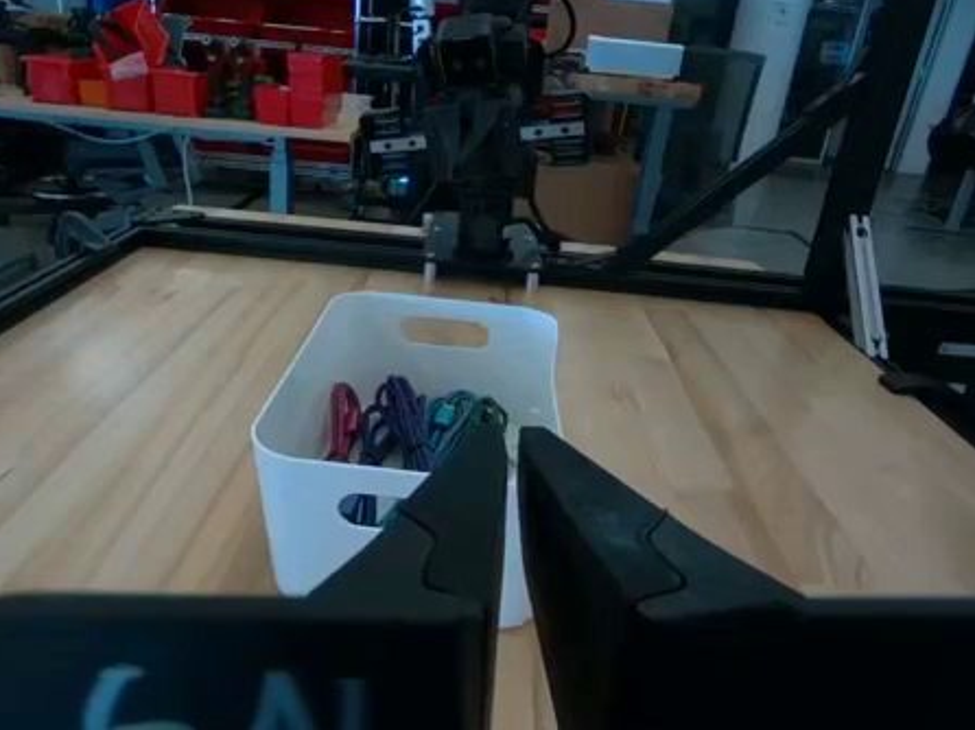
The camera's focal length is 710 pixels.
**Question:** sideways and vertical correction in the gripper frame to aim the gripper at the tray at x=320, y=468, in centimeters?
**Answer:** left: 6.3 centimeters, then down: 8.1 centimeters

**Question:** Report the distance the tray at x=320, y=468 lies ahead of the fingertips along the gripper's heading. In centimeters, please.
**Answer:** 14.1 centimeters

